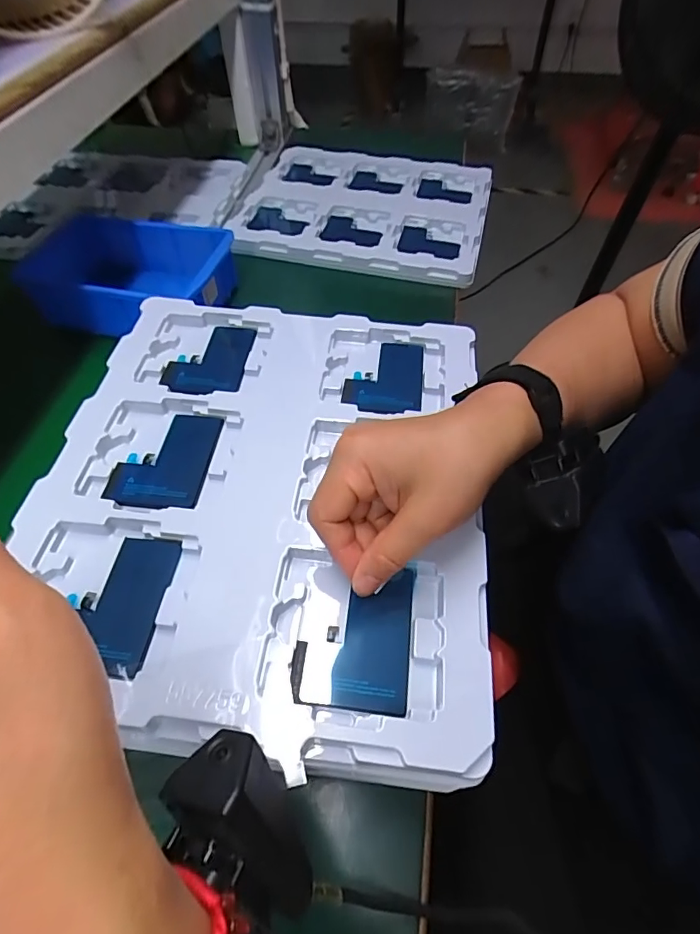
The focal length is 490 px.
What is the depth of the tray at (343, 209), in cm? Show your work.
Edges: (227, 222), (477, 261)
True size ≈ 34.7 cm
Apparent size = √((477 - 227)² + (261 - 222)²) = 253 px
Distance = focal length × true size / apparent size = 490 × 34.7 / 253 = 67.2 cm
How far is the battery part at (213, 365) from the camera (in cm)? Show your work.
Edges: (161, 383), (255, 331)
True size ≈ 8.6 cm
Apparent size = √((255 - 161)² + (383 - 331)²) = 107 px
Distance = focal length × true size / apparent size = 490 × 8.6 / 107 = 39.4 cm
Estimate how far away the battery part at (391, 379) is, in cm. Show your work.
Edges: (344, 381), (423, 381)
True size ≈ 6.1 cm
Apparent size = 423 - 344 = 79 px
Distance = focal length × true size / apparent size = 490 × 6.1 / 79 = 37.8 cm
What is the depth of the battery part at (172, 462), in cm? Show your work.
Edges: (102, 497), (223, 419)
True size ≈ 9.7 cm
Apparent size = √((223 - 102)² + (497 - 419)²) = 144 px
Distance = focal length × true size / apparent size = 490 × 9.7 / 144 = 33.0 cm
